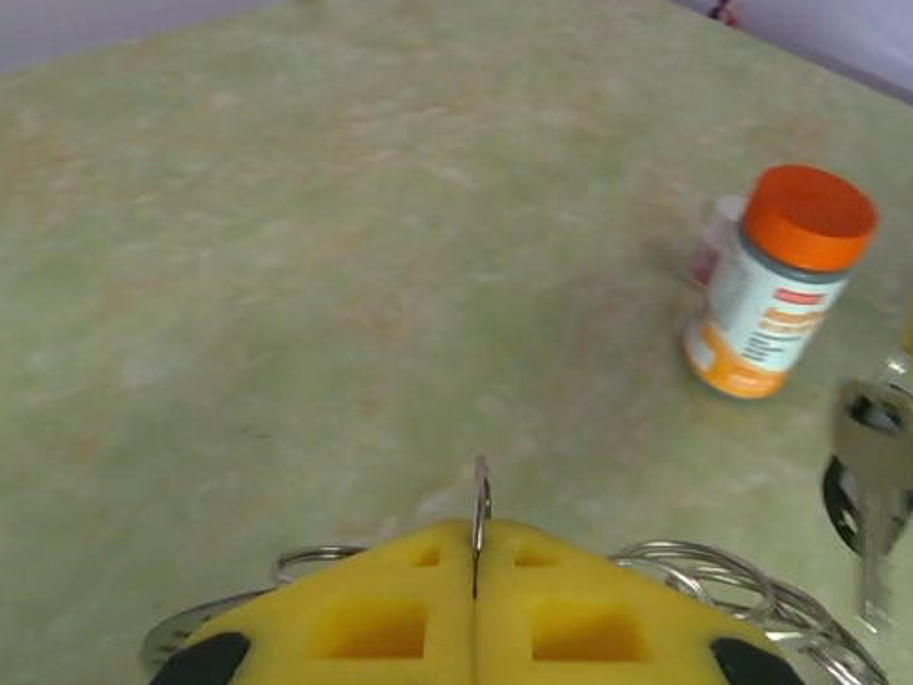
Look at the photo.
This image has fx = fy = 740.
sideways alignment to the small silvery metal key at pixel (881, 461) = right by 8 centimetres
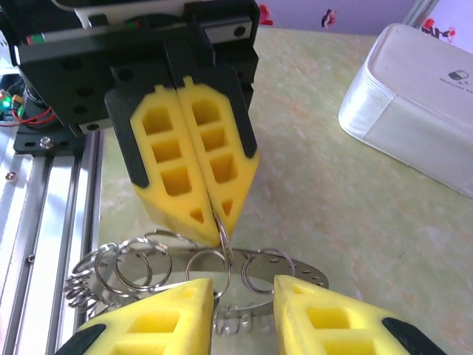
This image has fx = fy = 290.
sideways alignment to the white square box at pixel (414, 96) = right by 23 centimetres
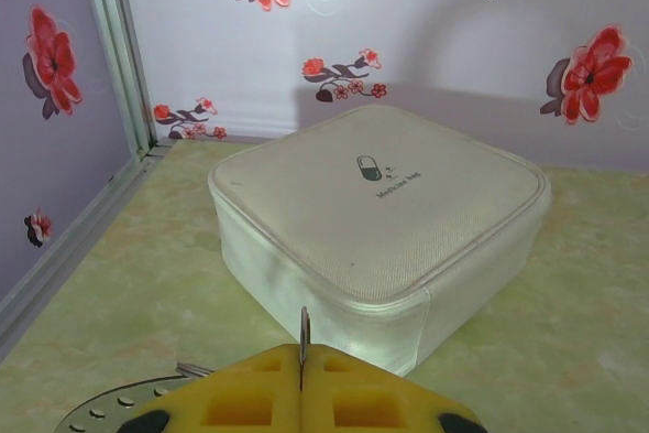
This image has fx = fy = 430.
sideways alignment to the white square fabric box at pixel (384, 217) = right by 6 centimetres
